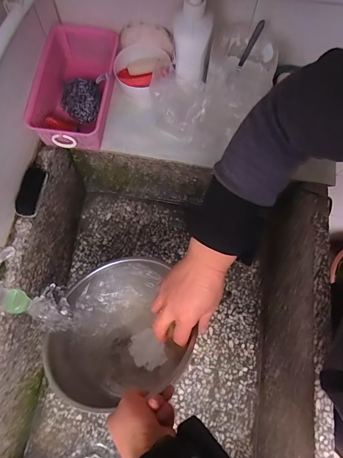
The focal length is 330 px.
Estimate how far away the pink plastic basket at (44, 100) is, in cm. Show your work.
Edges: (86, 26), (60, 147)
Actual span ~ 20.2 cm
Span in pixels = sqrt((86 - 60)**2 + (147 - 26)**2) = 124 px
Distance = focal length * actual span / span in pixels = 330 * 20.2 / 124 = 53.8 cm
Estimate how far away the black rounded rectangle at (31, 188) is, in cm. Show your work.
Edges: (38, 166), (22, 217)
Actual span ~ 8.3 cm
Span in pixels = sqrt((38 - 22)**2 + (217 - 166)**2) = 53 px
Distance = focal length * actual span / span in pixels = 330 * 8.3 / 53 = 51.7 cm
